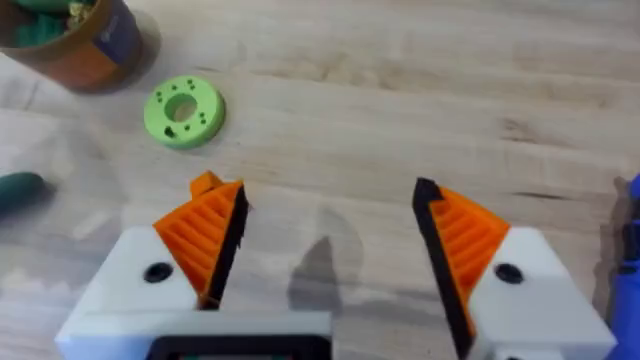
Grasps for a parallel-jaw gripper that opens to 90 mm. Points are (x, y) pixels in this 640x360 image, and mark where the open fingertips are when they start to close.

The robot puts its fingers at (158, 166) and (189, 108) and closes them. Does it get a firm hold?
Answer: Yes

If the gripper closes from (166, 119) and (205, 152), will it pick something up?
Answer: No

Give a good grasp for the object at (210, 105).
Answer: [[149, 145], [185, 116]]

